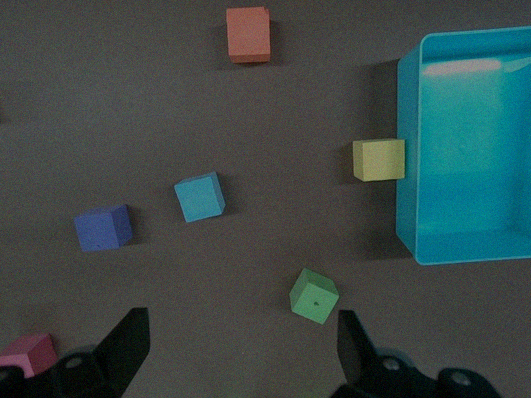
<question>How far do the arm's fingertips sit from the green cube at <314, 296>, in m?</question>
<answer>0.394</answer>
